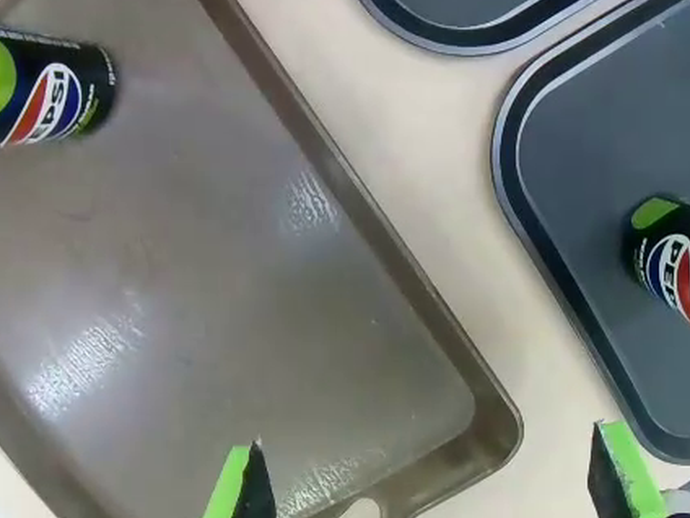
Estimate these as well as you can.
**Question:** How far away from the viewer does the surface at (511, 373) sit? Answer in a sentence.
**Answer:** The surface at (511, 373) has a depth from the camera of 0.309 metres.

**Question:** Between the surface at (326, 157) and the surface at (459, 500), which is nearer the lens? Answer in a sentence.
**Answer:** Of the surface at (459, 500) and the surface at (326, 157), the camera is closer to the surface at (326, 157).

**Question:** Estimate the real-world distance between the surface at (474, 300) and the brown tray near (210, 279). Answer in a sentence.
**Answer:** From the surface at (474, 300) to the brown tray near (210, 279) it is 0.139 metres.

